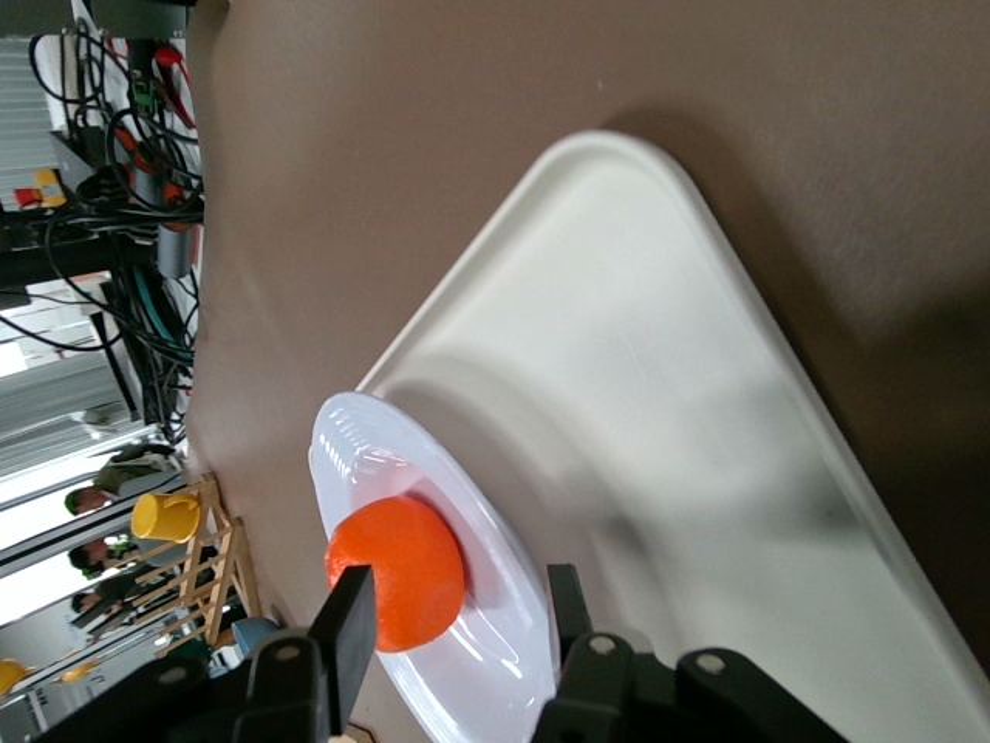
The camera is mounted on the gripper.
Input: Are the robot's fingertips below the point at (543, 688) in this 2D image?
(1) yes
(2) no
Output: (2)
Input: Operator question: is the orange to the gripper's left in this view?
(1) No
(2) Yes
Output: (2)
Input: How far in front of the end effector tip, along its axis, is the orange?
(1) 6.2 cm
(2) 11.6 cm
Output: (2)
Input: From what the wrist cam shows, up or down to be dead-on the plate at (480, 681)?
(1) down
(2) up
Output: (1)
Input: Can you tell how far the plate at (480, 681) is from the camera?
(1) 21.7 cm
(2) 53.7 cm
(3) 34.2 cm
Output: (3)
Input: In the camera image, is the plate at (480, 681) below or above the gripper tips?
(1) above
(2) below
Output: (2)
